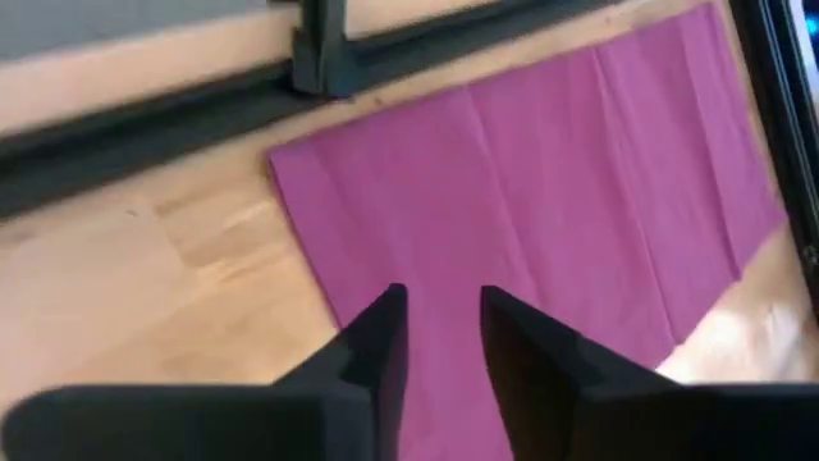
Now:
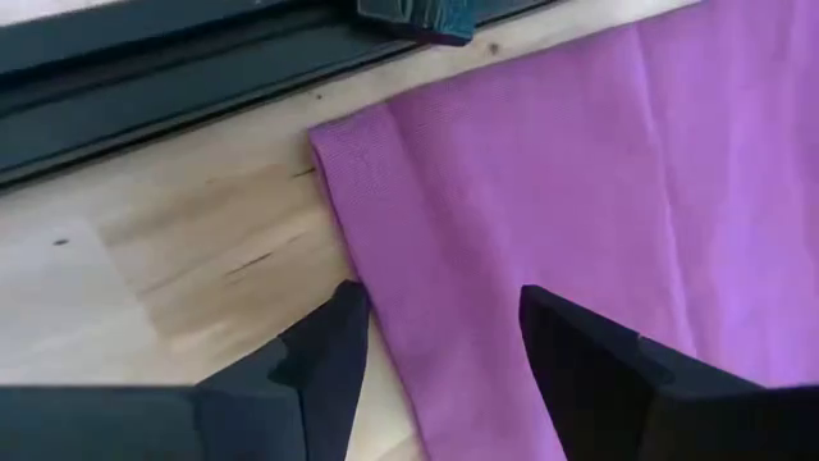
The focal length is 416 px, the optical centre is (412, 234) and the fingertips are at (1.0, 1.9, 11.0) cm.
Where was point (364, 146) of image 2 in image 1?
[300, 164]
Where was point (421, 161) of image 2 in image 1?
[336, 174]
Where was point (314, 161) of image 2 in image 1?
[270, 171]
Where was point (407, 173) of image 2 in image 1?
[326, 178]
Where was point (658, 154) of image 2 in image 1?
[492, 168]
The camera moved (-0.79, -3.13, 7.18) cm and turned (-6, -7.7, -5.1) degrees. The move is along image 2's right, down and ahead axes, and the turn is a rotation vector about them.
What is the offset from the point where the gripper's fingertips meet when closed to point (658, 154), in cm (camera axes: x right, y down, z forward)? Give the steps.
Match in image 1: (492, 168)
Lens distortion: small
With the camera's turn undone = (492, 168) rotated by (6, 7.7, 5.1) degrees = (562, 130)
Shift in x = 562 - 658 = -96 px
Pixels from centre = 562 - 412 = 150 px
Depth = (focal length · move right - pixels from centre · move ahead) / shift = (416 · (-0.79) - 150 · 7.18) / (-96) = (-328.64 - 1077) / (-96) = -1405.64 / (-96) = 14.6 cm
Right of the camera = (x - centre x) · depth / focal length = (658 - 412) · 14.6 / 416 = 8.6 cm
Down from the camera = (y - centre y) · depth / focal length = (154 - 234) · 14.6 / 416 = -2.8 cm
From the fingertips = (right, down, depth) - fingertips = (8.6, -2.8, 14.6) - (1.0, 1.9, 11.0) = (7.6, -4.7, 3.6) cm
Between the fingers? no
